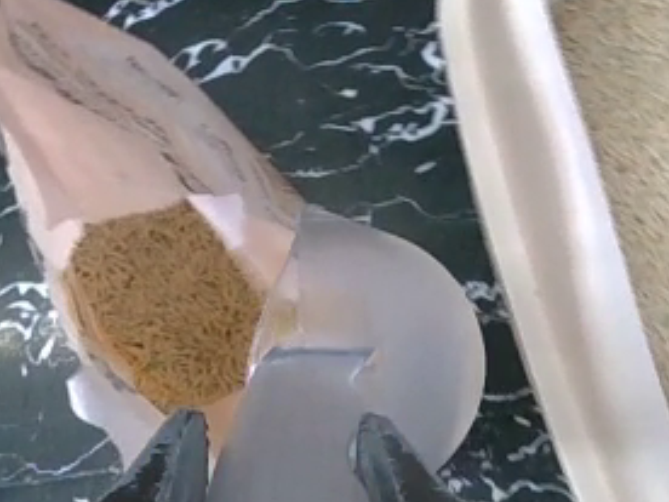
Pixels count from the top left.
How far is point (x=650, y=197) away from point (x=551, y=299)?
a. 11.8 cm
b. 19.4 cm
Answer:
a
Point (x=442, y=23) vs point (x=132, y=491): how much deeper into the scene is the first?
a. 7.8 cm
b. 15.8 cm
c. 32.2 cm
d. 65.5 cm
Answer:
c
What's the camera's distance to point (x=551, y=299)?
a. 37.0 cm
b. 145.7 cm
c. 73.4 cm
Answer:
a
